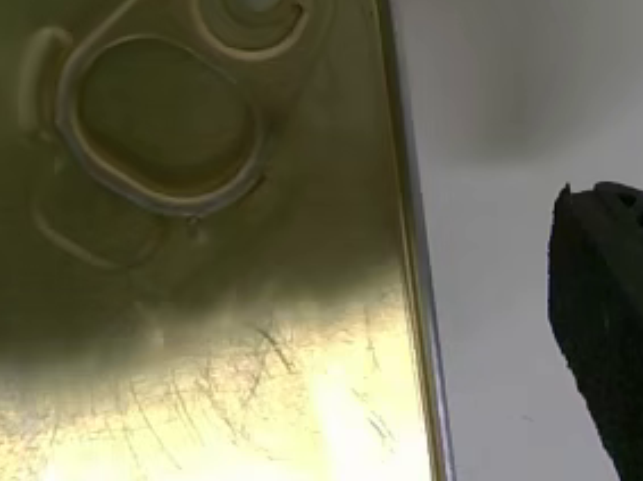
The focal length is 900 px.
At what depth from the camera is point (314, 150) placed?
3.79 inches

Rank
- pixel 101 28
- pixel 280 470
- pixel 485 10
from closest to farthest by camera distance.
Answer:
pixel 101 28 < pixel 280 470 < pixel 485 10

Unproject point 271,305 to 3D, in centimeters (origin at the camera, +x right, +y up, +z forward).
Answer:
(-0.6, -0.7, 10.3)

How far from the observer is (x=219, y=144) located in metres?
0.096

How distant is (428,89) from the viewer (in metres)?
0.146

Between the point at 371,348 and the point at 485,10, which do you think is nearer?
the point at 371,348

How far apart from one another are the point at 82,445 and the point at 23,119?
0.039 meters

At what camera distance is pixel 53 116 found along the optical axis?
0.092 meters

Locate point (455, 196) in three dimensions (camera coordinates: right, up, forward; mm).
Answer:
(23, 8, 153)

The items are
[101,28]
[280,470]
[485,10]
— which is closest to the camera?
[101,28]

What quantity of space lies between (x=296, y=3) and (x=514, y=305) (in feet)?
0.289

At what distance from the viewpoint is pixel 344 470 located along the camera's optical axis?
0.110 metres

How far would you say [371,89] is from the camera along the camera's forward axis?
0.307 feet

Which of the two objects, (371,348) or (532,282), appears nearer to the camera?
(371,348)

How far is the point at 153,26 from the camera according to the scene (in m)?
0.090

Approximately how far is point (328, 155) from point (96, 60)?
2.6cm

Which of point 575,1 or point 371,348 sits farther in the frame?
point 575,1

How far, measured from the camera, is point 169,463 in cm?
10.8

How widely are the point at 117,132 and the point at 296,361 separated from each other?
0.110 ft

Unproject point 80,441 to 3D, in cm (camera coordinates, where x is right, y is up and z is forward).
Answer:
(-2.8, -2.3, 10.5)

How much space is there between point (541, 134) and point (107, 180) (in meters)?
0.084

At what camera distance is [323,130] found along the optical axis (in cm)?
9.5

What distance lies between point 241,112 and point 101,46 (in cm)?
1.6
